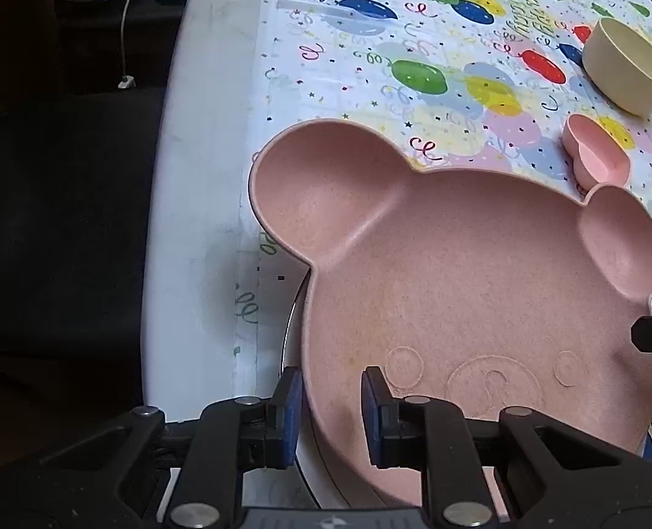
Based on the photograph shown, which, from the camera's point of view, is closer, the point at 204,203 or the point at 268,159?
the point at 268,159

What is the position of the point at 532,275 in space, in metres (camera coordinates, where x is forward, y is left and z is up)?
(0.222, -0.106, -0.006)

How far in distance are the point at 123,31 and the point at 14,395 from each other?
2.416 feet

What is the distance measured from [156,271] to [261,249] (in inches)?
2.22

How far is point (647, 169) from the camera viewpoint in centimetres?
35.4

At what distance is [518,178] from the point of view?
21.5 cm

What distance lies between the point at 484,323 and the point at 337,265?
0.258ft

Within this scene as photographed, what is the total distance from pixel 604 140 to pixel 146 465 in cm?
40.1

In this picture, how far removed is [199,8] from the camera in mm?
327

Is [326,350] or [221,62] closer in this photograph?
[326,350]

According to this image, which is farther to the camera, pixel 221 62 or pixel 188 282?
pixel 221 62

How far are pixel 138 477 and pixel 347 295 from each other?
0.128 m

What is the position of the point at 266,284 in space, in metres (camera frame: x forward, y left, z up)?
(0.235, 0.030, -0.010)

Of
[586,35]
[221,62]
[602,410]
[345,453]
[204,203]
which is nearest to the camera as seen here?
[345,453]

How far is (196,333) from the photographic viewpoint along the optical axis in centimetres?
21.7

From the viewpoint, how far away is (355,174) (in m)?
0.205

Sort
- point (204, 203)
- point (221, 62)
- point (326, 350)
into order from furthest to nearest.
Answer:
1. point (221, 62)
2. point (204, 203)
3. point (326, 350)

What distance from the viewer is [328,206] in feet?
0.655

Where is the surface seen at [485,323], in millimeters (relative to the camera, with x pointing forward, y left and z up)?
(212, -76, -28)

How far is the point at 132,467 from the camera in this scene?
70mm

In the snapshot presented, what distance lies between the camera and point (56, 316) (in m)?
0.496

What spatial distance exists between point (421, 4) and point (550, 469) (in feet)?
1.434

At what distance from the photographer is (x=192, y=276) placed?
229 millimetres
